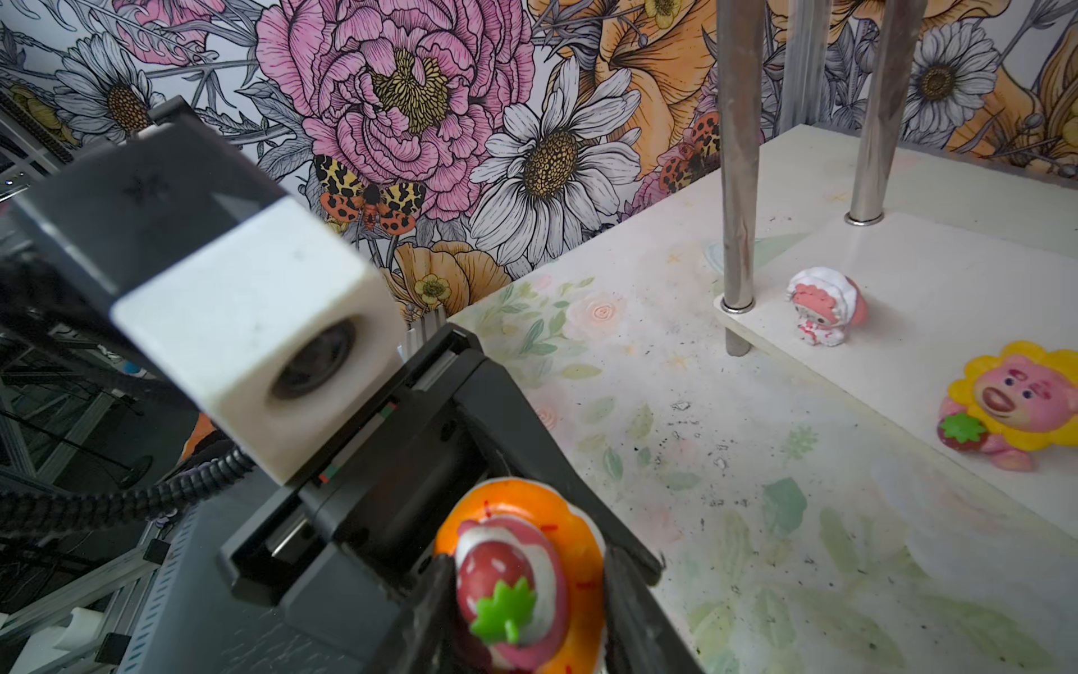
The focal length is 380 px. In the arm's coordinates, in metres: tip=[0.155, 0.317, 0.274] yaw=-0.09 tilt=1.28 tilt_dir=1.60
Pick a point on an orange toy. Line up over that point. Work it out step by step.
Orange toy: pixel (525, 583)
Spot straight below the gripper: below the image
Error right in the image ≈ 0.007 m
Error up in the image ≈ -0.006 m (as if seen from straight overhead; perspective puts the point's pixel above the landing spot)
Image right, in the arm's axes = (cos(yaw), sin(yaw)) = (cos(-0.09), sin(-0.09)) = (0.996, -0.090)
Image up, in the arm's axes = (-sin(yaw), cos(yaw)) = (0.090, 0.996)
Move = error right * image right + error up * image up = 0.007 * (0.996, -0.090) + (-0.006) * (0.090, 0.996) = (0.006, -0.007) m
New position = tip + move = (0.155, 0.317) + (0.006, -0.007) = (0.161, 0.310) m
Distance to move = sqrt(0.006^2 + (-0.007)^2) = 0.009 m
Already lined up (within 0.02 m)? 0.009 < 0.02, so yes
